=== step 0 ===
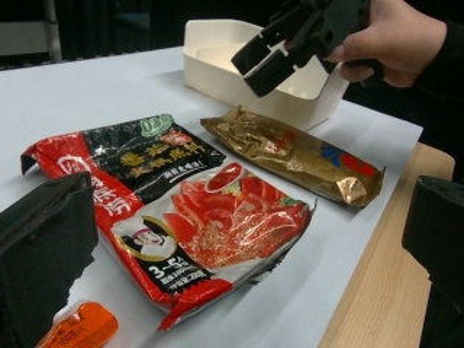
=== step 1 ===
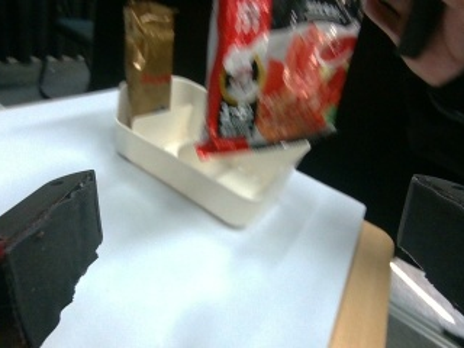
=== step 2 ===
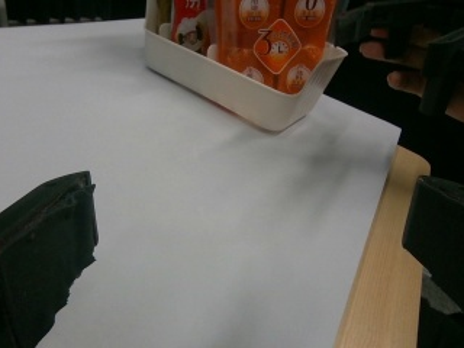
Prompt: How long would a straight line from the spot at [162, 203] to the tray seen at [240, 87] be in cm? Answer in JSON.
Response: {"answer_cm": 17.4}

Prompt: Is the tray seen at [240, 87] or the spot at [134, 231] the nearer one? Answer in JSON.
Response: {"answer": "spot at [134, 231]"}

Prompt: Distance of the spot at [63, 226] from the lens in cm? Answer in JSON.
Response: {"answer_cm": 6.9}

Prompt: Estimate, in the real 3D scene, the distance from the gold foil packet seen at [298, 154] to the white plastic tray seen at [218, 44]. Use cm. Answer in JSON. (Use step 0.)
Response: {"answer_cm": 28.0}

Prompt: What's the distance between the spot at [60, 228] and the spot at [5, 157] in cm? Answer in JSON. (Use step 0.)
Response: {"answer_cm": 26.3}

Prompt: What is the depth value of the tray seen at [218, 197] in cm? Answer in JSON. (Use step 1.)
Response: {"answer_cm": 35.9}

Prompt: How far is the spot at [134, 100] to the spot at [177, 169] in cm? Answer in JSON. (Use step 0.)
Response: {"answer_cm": 19.8}

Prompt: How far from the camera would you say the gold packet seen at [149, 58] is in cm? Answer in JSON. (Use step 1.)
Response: {"answer_cm": 39.0}

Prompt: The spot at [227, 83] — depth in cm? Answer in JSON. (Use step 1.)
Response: {"answer_cm": 22.9}

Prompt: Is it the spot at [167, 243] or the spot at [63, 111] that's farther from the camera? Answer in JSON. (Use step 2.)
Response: {"answer": "spot at [63, 111]"}

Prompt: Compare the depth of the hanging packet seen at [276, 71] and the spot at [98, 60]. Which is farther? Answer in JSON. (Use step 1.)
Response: {"answer": "spot at [98, 60]"}

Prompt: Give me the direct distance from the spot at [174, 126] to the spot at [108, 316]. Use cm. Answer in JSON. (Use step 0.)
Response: {"answer_cm": 20.3}

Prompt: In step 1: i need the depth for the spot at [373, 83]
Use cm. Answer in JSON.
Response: {"answer_cm": 58.9}

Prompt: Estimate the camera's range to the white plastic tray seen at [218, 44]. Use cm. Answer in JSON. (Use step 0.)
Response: {"answer_cm": 51.2}

